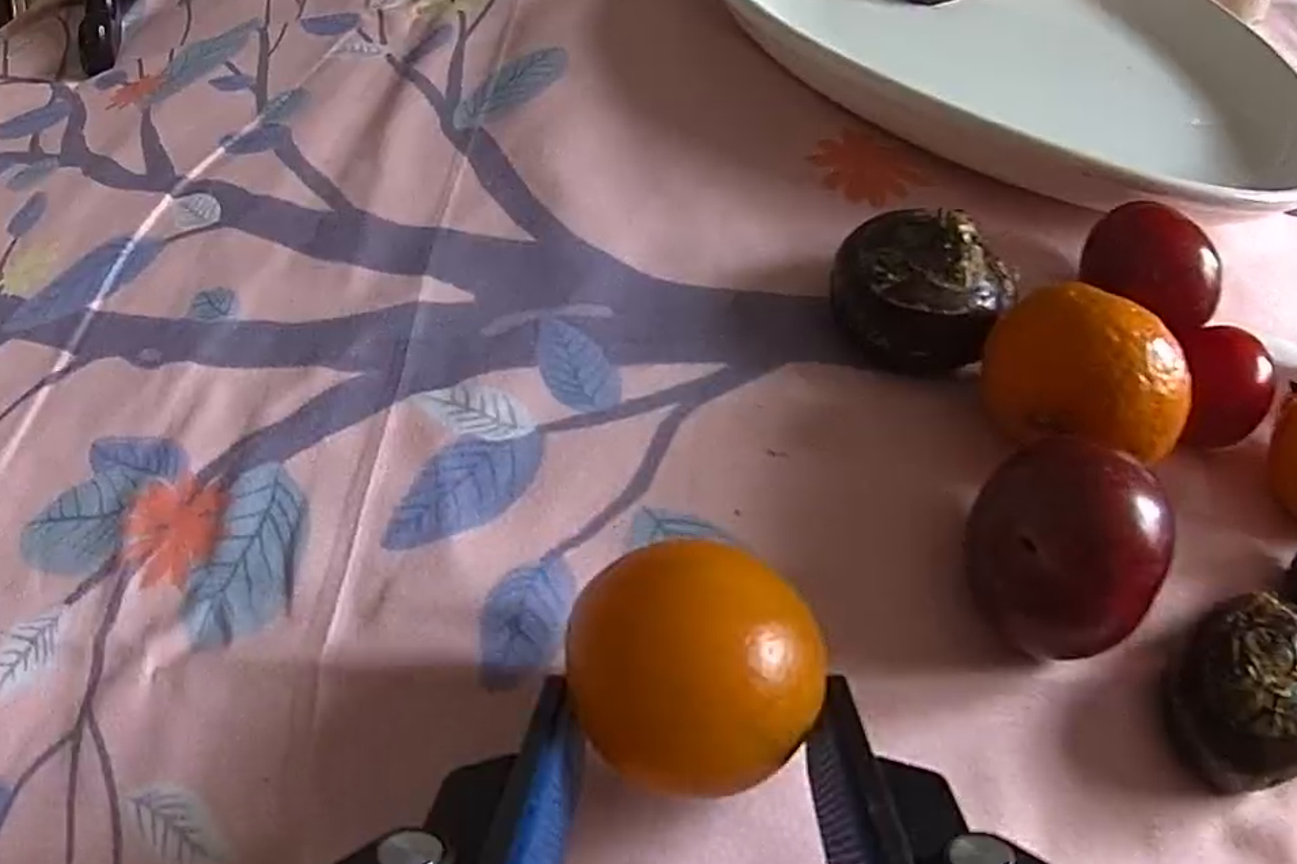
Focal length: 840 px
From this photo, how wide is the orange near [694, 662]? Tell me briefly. Looks like 1.3 inches.
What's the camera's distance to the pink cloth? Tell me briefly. Estimated at 6.2 inches.
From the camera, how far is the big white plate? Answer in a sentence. The camera is 10.9 inches from the big white plate.
